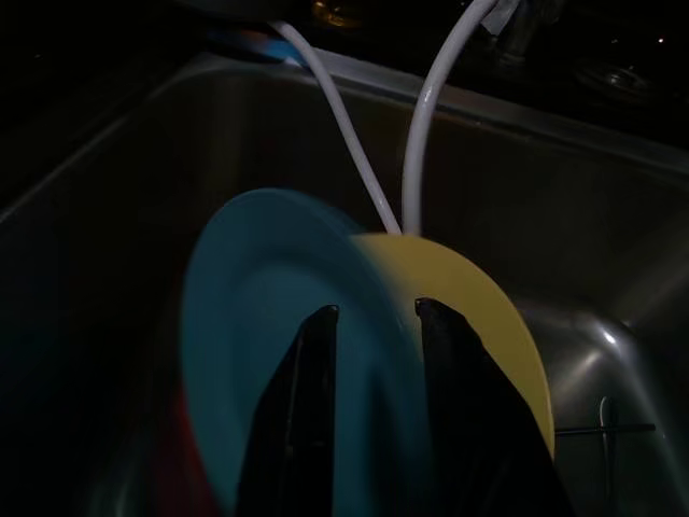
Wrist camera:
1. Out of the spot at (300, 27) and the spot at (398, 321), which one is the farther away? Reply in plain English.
The spot at (300, 27) is further away.
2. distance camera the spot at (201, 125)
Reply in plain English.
Somewhere near 31.8 centimeters.
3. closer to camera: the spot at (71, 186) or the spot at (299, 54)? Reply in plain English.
The spot at (71, 186) is closest.
